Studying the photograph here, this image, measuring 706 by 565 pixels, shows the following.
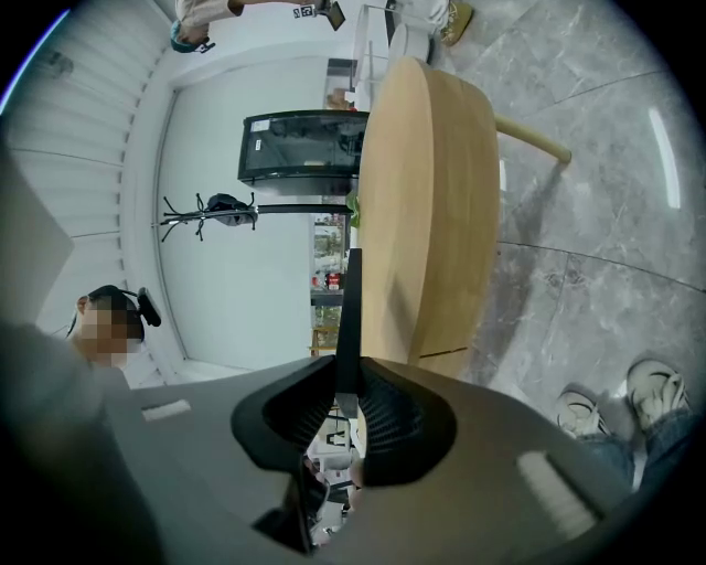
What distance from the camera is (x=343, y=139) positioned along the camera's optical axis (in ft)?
2.42

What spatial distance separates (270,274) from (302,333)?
718mm

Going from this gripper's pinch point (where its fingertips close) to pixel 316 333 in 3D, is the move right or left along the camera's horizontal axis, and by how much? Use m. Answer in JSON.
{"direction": "left", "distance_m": 0.263}

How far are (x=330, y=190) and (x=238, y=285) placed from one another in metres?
1.30

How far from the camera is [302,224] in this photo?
4.699ft

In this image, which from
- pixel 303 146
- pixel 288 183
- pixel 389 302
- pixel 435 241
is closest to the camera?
pixel 435 241

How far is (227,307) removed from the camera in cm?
157.0

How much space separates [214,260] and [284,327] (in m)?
1.01

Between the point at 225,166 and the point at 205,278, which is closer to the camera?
the point at 225,166

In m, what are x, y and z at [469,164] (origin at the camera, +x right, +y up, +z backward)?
(0.134, 0.128, -0.141)

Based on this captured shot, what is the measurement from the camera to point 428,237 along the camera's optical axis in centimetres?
15.2

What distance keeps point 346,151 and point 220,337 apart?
2272 mm

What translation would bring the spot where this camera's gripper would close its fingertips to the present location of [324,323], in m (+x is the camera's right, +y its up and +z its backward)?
(-0.279, -0.455, -1.712)

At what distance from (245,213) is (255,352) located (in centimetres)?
162.0

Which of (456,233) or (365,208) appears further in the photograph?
(365,208)

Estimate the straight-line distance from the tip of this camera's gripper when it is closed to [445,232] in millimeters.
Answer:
155

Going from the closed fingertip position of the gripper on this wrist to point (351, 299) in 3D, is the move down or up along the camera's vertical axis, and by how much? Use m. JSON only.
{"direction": "up", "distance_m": 0.036}

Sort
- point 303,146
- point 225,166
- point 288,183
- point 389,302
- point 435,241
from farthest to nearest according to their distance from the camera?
point 225,166, point 288,183, point 303,146, point 389,302, point 435,241

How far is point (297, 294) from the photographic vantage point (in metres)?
1.60

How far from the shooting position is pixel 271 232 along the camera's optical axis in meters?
1.42

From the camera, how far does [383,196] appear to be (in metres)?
0.29

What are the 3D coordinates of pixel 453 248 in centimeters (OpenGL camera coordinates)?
(11.7, 3.4, -16.8)

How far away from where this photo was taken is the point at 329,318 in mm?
1818

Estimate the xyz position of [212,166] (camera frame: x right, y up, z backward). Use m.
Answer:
(-1.354, 1.107, -1.161)

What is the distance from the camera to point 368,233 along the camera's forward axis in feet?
1.43

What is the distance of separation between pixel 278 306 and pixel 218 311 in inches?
29.59

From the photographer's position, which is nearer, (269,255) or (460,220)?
(460,220)
